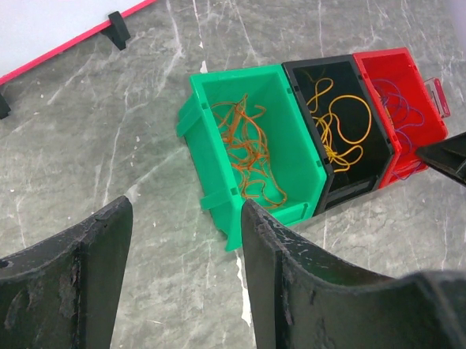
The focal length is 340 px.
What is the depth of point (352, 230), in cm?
46.3
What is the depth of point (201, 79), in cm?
34.5
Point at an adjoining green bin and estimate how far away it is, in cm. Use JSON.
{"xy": [262, 82], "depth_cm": 39.2}
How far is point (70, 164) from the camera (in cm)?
35.3
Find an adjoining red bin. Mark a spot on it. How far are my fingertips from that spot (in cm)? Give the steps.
Where the fingertips would meet: at (185, 201), depth ≈ 14.9 cm
Adjoining red bin: at (388, 68), depth ≈ 51.0 cm
Forward = object depth - fingertip depth = 51.0 - 14.9 = 36.1 cm
Right of the fingertips ≈ 29.0 cm
Down from the fingertips ≈ -15.8 cm
Distance = √(forward² + right² + down²) = √(36.1² + 29.0² + (-15.8)²) = 48.9 cm
